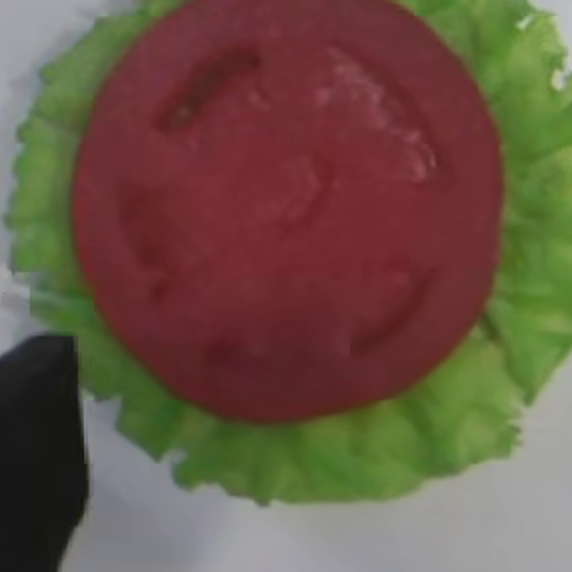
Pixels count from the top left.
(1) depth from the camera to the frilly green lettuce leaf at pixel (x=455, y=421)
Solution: Close to 7.5 inches.
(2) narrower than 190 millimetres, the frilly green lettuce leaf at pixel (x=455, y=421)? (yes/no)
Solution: Yes.
